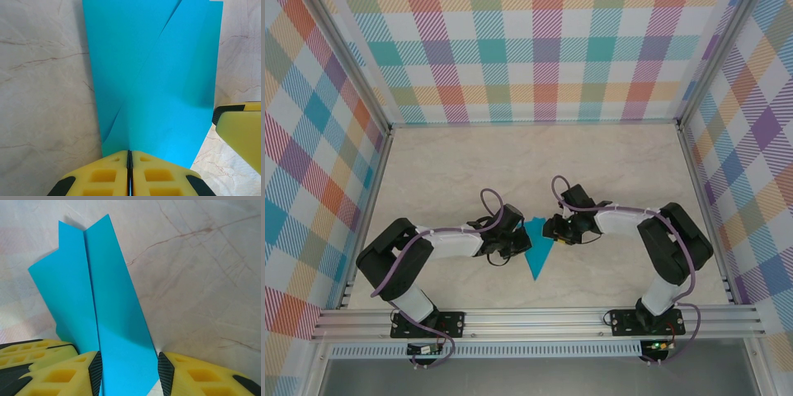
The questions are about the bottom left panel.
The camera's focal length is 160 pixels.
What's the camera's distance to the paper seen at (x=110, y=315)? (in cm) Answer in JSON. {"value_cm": 10.4}
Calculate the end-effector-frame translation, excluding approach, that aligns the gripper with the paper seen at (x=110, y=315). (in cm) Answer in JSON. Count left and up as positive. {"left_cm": 1.3, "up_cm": 1.7}
